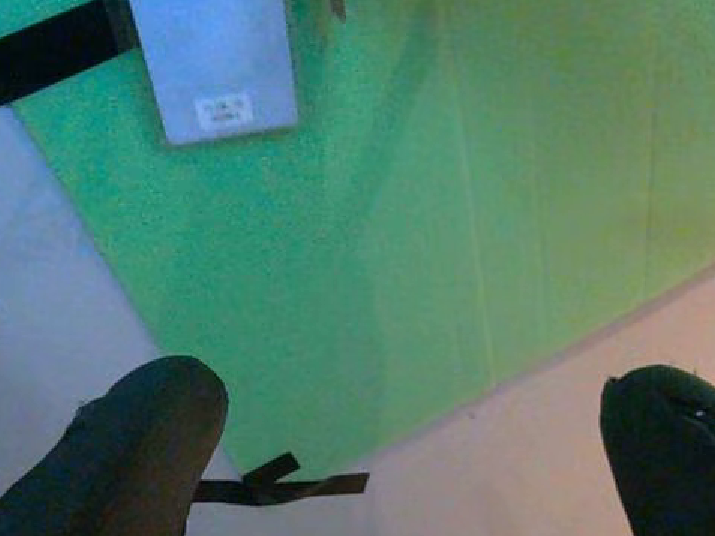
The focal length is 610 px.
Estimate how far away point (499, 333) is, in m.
0.36
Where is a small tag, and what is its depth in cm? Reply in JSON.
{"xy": [227, 111], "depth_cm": 22.2}
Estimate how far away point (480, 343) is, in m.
0.36
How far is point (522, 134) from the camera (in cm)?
29.2
